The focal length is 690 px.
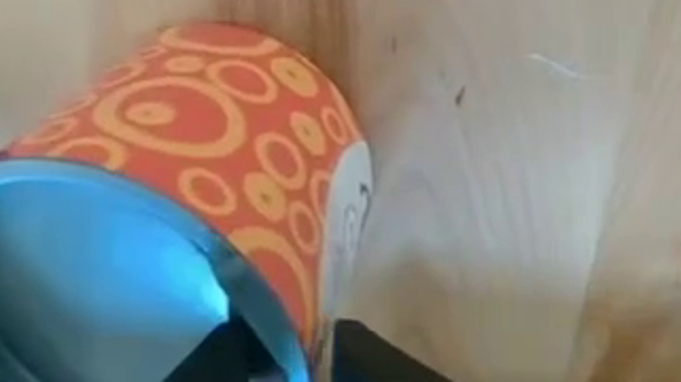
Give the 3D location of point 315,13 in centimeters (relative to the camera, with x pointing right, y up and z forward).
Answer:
(-0.5, 3.1, 12.4)

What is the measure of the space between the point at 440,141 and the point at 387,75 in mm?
16

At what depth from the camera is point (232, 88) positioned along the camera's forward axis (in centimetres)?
10.4

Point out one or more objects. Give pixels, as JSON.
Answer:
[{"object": "orange ring-patterned can", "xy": [196, 175]}]

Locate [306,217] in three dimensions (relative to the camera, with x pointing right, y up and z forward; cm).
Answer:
(-0.5, -0.4, 9.7)

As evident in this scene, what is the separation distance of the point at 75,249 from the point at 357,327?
0.152ft

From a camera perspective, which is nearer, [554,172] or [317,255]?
[317,255]

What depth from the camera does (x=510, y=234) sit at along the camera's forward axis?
0.138m

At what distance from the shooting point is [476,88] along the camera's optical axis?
4.91 inches

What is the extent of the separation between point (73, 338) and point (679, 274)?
0.110 m

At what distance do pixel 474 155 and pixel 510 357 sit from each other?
4.9 centimetres

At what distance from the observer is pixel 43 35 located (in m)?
0.137

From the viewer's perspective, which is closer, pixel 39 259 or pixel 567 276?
pixel 39 259

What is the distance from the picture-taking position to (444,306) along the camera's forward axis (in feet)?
0.494

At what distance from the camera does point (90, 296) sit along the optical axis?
0.362 ft

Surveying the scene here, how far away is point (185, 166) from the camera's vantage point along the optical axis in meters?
0.084

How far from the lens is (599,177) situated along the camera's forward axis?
0.421 feet

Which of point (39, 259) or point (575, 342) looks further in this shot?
point (575, 342)
